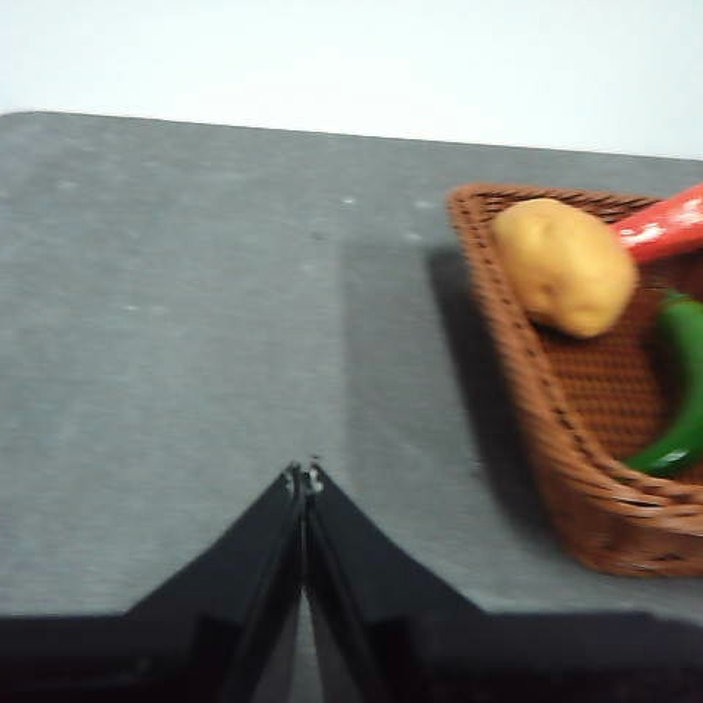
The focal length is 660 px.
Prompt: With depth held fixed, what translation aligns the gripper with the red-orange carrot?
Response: Right by 23.4 centimeters and up by 0.5 centimeters.

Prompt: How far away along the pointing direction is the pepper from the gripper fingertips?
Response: About 17.7 centimeters.

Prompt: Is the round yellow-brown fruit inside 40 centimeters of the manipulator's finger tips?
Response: Yes.

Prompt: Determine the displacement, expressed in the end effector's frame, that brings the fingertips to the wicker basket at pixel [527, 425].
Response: Right by 8.5 centimeters, down by 4.2 centimeters and forward by 11.1 centimeters.

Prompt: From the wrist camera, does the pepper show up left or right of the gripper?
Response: Right.

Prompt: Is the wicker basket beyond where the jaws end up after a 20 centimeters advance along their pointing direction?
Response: No.

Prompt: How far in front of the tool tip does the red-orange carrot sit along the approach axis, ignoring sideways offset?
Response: About 29.6 centimeters.

